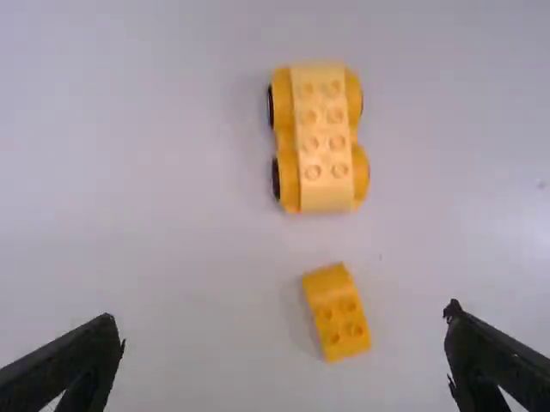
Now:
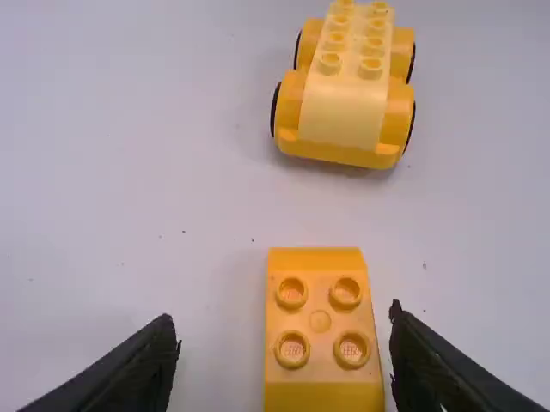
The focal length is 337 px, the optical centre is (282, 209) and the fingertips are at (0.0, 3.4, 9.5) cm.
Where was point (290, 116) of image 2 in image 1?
[292, 195]
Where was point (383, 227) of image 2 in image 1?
[354, 240]
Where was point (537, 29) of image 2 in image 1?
out of view
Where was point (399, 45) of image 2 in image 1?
[351, 100]
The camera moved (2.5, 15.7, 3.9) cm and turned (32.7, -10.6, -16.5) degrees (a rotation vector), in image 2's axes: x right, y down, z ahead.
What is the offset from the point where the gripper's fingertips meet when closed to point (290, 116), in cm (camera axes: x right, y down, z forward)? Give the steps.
Match in image 1: (292, 195)
Lens distortion: small
Corrected for the turn = (292, 195) rotated by (-32.7, 10.6, 16.5) degrees = (336, 421)
Parallax in y = 421 - 116 = 305 px
Pixels from centre = 421 - 209 = 212 px
Depth = (focal length * move down - pixels from centre * move ahead) / parallax = (337 * 15.7 - 212 * 3.9) / 305 = (5290.9 - 826.8) / 305 = 4464.1 / 305 = 14.6 cm
Right of the camera = (x - centre x) * depth / focal length = (290 - 282) * 14.6 / 337 = 0.3 cm
Down from the camera = (y - centre y) * depth / focal length = (116 - 209) * 14.6 / 337 = -4.0 cm
From the fingertips = (right, down, depth) - fingertips = (0.3, -4.0, 14.6) - (0.0, 3.4, 9.5) = (0.3, -7.4, 5.1) cm
Between the fingers? no
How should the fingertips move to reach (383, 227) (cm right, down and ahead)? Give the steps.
Match in image 1: (354, 240)
Lens distortion: small
Corrected for the turn = (354, 240) rotated by (-32.7, 10.6, 16.5) degrees = (405, 522)
Parallax in y = 522 - 227 = 295 px
Pixels from centre = 522 - 209 = 313 px
Depth = (focal length * move down - pixels from centre * move ahead) / parallax = (337 * 15.7 - 313 * 3.9) / 295 = (5290.9 - 1220.7) / 295 = 4070.2 / 295 = 13.8 cm
Right of the camera = (x - centre x) * depth / focal length = (383 - 282) * 13.8 / 337 = 4.1 cm
Down from the camera = (y - centre y) * depth / focal length = (227 - 209) * 13.8 / 337 = 0.7 cm
From the fingertips = (right, down, depth) - fingertips = (4.1, 0.7, 13.8) - (0.0, 3.4, 9.5) = (4.1, -2.7, 4.3) cm
Between the fingers? no
